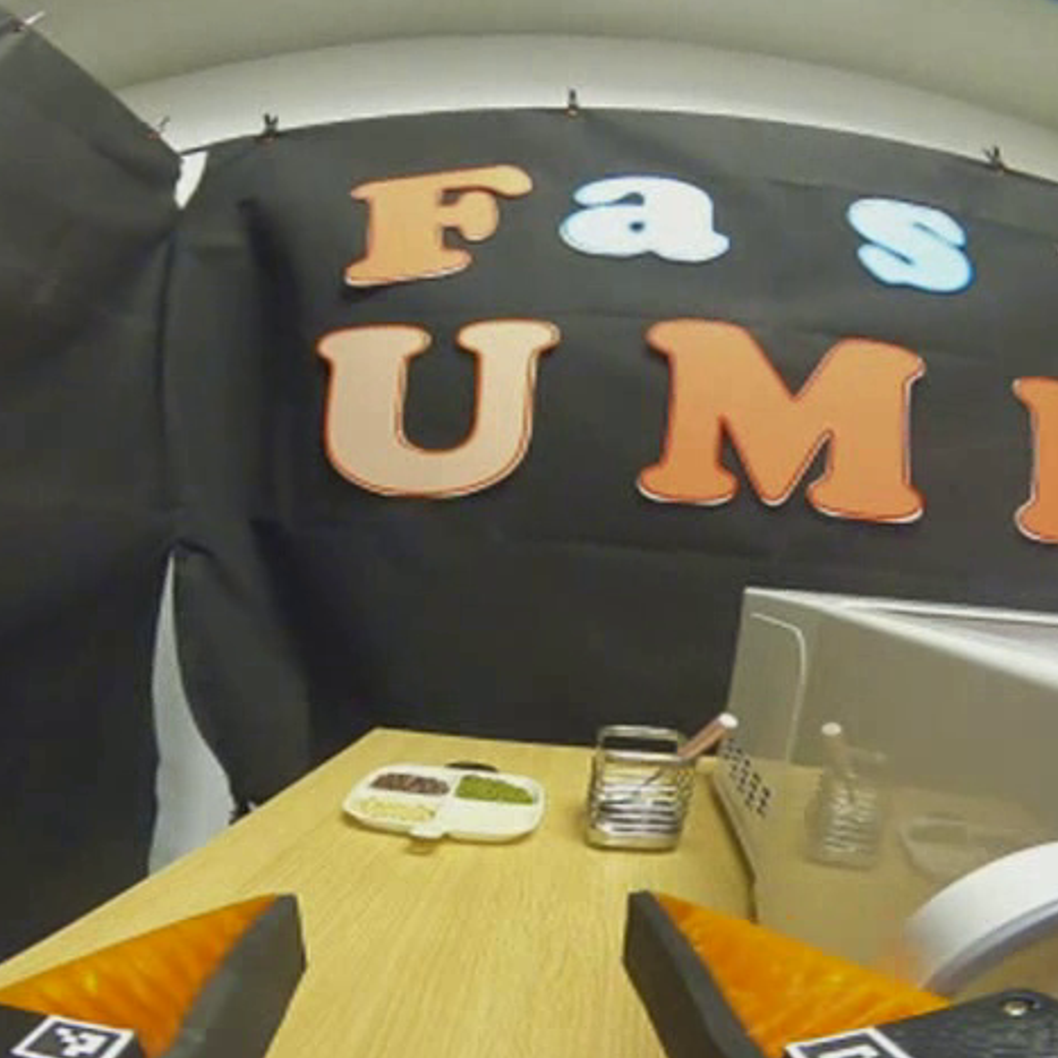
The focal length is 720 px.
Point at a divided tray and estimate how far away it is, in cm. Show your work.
Position in the image: (445, 800)
Edges: (345, 799), (544, 806)
Size in the image = √((544 − 345)² + (806 − 799)²) = 199 px
Physical size ≈ 17.8 cm
Depth = focal length × physical size / size in the image = 720 × 17.8 / 199 = 64.4 cm
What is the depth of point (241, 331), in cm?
101.7
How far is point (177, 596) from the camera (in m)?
1.070
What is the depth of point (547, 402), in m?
0.877
